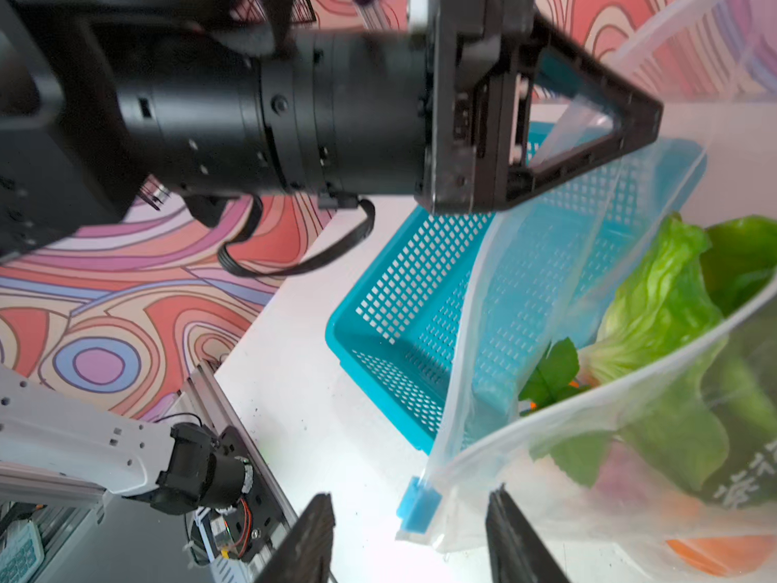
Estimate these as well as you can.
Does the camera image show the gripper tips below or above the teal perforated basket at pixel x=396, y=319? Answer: below
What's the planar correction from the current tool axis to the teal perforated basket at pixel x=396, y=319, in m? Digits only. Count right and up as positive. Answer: (-0.014, -0.139)
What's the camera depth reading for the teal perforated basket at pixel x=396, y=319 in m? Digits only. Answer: 0.480
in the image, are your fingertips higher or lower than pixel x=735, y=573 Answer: higher
